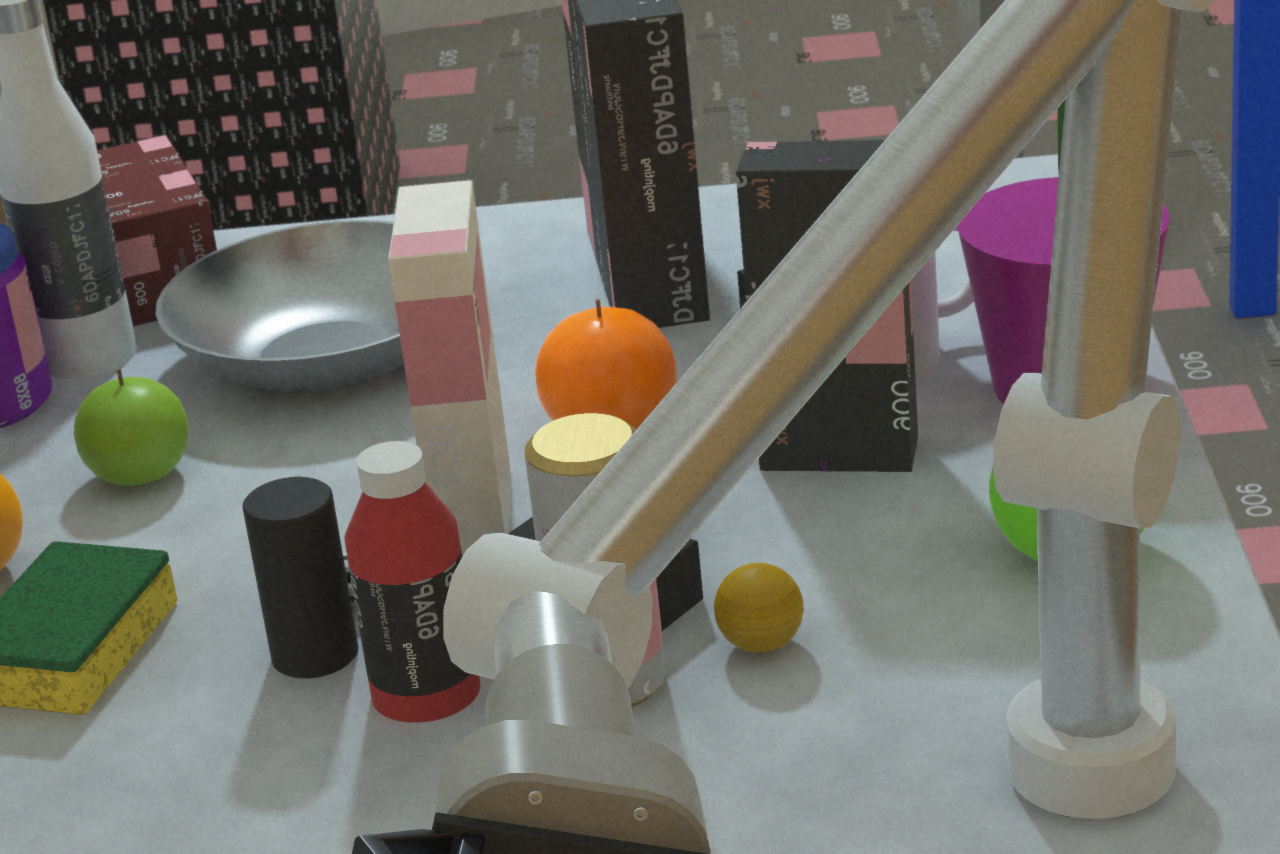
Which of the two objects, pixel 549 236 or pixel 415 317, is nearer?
pixel 415 317

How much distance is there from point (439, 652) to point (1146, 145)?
0.41 metres

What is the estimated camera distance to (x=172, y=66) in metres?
3.63

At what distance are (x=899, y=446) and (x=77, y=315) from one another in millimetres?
509

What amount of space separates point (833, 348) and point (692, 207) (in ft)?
1.83

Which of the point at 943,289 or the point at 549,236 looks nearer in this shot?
the point at 943,289

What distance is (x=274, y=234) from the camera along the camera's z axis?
164.6cm

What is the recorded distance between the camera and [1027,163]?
174.9 cm

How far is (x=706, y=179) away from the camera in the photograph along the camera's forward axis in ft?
13.27

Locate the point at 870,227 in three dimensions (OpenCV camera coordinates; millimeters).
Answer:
(87, -75, 999)

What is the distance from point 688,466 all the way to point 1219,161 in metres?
3.08

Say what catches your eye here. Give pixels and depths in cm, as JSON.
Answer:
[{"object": "bottle", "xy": [58, 207], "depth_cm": 154.6}, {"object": "cylinder", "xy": [301, 576], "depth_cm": 125.8}]

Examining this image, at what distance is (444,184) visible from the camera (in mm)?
1357

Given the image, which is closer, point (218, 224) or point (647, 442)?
point (647, 442)

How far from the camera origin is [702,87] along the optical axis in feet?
14.38

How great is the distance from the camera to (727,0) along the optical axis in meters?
4.74

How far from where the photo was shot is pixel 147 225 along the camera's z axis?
5.345ft

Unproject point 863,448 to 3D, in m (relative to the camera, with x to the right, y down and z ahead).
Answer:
(0.118, 0.011, 1.405)
